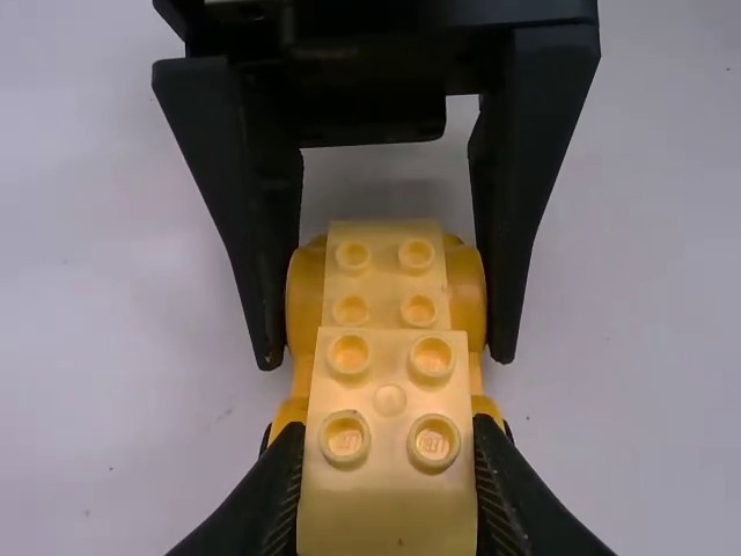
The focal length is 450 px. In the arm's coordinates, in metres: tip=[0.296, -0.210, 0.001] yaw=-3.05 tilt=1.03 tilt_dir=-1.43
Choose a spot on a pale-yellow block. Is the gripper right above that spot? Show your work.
Pale-yellow block: at (387, 483)
Going straight down, the gripper lands at: (382, 446)
Offset right in the image ~ 0.001 m
Offset up in the image ~ -0.009 m
Image right, in the arm's axes = (cos(yaw), sin(yaw)) = (cos(-3.05), sin(-3.05)) = (-0.996, -0.091)
Image up, in the arm's axes = (-sin(yaw), cos(yaw)) = (0.091, -0.996)
Move = offset right * image right + offset up * image up = 0.001 * (-0.996, -0.091) + (-0.009) * (0.091, -0.996) = (-0.002, 0.009) m
New position = tip + move = (0.296, -0.210) + (-0.002, 0.009) = (0.294, -0.201) m
Distance to move = sqrt((-0.002)**2 + 0.009**2) = 0.009 m
Lined up (within 0.02 m)? 0.009 < 0.02, so yes
